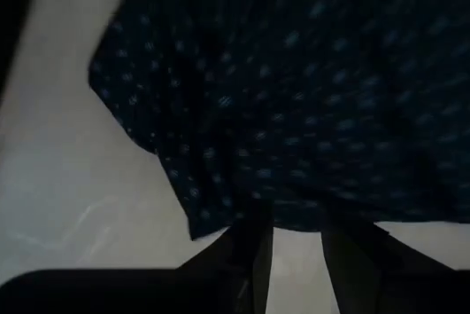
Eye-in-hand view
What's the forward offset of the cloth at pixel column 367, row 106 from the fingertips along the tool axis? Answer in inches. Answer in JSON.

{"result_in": 3.7}

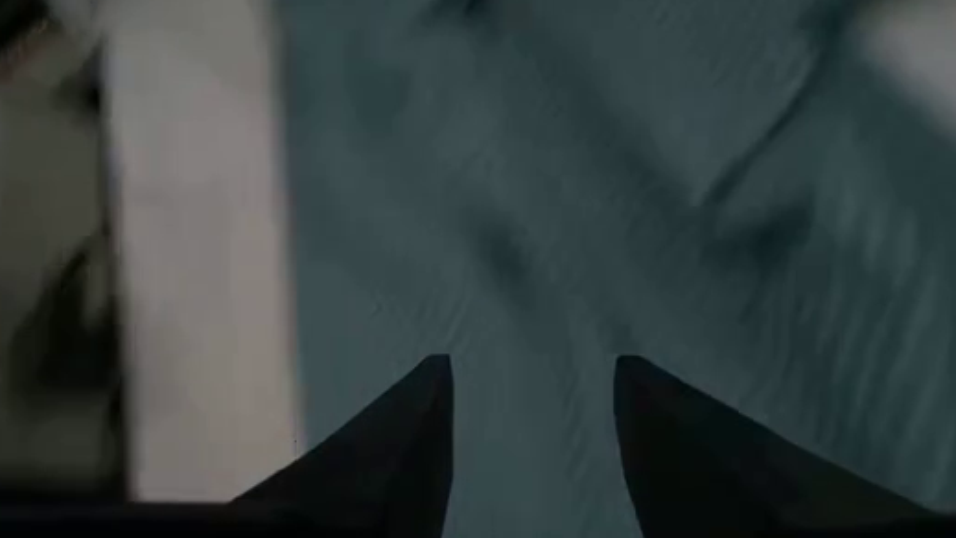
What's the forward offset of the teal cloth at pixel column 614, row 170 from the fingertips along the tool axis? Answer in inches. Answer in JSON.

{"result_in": 6.1}

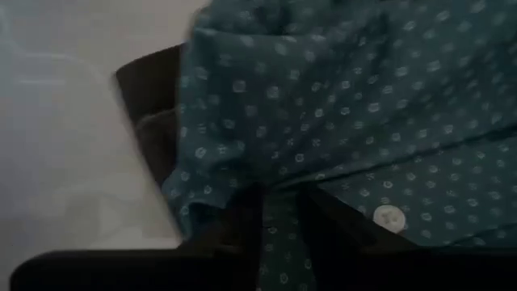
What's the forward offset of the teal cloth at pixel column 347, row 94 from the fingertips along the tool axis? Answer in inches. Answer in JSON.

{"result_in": 0.8}

